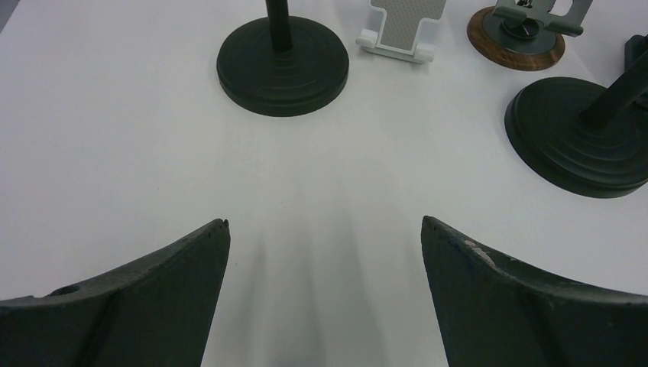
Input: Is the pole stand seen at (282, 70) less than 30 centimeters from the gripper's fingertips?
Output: yes
